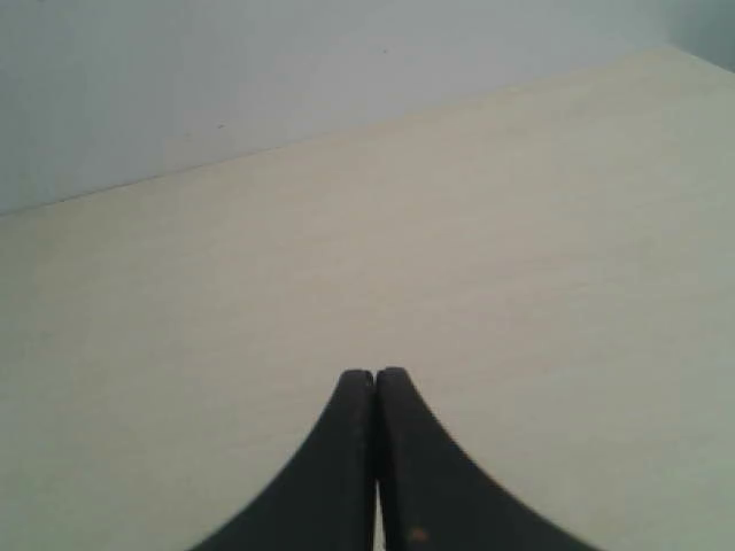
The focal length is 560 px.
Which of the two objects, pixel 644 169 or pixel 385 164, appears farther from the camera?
pixel 385 164

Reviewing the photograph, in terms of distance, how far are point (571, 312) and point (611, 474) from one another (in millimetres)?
116

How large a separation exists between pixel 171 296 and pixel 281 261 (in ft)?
0.318

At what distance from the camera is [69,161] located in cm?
67.6

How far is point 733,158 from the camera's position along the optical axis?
0.471 meters

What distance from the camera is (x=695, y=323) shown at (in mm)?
339

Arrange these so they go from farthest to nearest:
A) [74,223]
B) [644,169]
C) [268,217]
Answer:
[74,223] > [268,217] > [644,169]

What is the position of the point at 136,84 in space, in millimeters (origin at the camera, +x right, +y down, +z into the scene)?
(-255, -189, 634)

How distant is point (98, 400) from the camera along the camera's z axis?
1.303ft

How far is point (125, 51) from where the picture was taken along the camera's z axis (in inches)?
24.10

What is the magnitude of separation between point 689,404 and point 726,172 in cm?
24.7

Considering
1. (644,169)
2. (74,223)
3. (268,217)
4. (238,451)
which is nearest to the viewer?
(238,451)

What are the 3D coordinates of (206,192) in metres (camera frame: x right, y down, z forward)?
(-0.179, -0.069, 0.635)

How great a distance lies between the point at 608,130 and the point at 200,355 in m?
0.432

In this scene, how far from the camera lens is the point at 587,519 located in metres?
0.260

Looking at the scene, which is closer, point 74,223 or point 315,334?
point 315,334

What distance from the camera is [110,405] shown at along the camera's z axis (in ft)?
1.281

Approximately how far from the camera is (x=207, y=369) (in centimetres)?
40.0

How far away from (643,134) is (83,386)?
523 millimetres

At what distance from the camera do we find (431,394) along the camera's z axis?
337 millimetres

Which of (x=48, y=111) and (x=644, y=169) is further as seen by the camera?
(x=48, y=111)

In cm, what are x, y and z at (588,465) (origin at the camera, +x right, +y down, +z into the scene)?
(11.0, 10.4, 28.1)

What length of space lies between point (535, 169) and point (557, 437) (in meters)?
0.294
